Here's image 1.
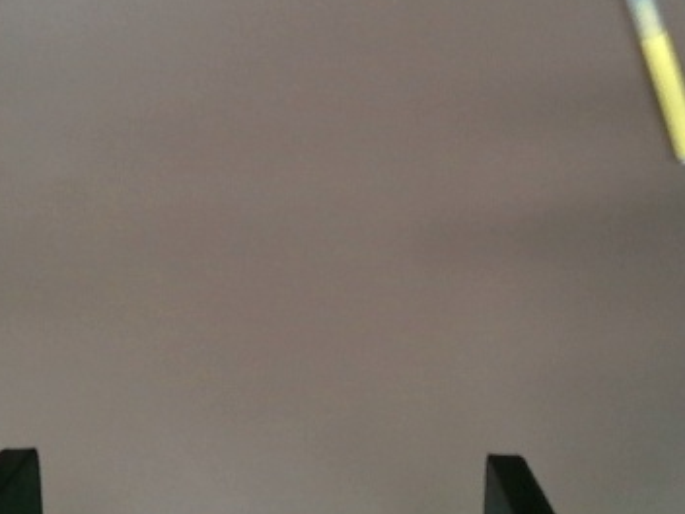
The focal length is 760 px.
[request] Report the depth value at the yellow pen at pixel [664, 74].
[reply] 51.8 cm
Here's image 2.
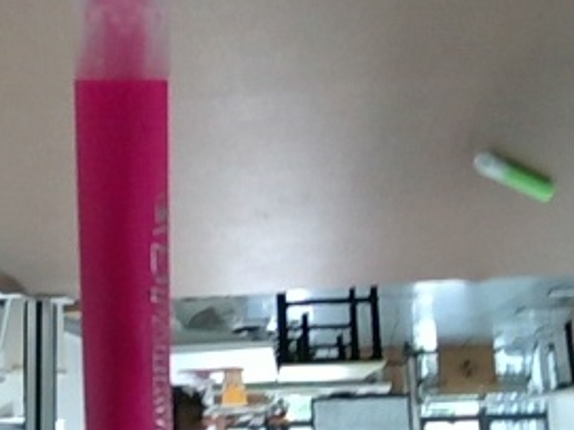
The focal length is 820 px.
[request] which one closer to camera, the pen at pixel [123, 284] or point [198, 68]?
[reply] The pen at pixel [123, 284]
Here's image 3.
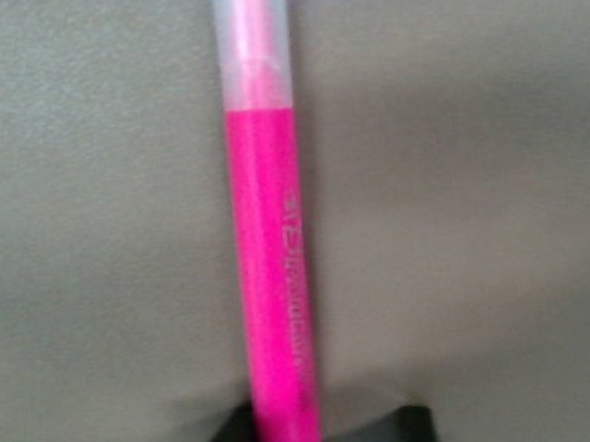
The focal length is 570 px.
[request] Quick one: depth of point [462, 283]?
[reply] 13.9 cm
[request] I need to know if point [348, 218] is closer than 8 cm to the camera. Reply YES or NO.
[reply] NO
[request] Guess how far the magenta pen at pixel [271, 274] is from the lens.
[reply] 12.8 cm
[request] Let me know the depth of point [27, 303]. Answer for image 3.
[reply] 15.4 cm
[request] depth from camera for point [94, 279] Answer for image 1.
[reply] 60.6 cm
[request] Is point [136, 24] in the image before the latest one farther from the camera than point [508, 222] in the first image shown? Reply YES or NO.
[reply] NO
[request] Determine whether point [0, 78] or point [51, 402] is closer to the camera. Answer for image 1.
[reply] Point [0, 78]
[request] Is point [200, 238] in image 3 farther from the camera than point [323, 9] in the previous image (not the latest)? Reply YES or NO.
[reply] NO
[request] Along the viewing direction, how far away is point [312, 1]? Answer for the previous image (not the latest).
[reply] 42.6 cm
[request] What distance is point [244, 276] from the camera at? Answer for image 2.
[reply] 115.3 cm
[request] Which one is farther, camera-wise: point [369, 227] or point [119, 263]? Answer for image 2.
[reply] Point [369, 227]
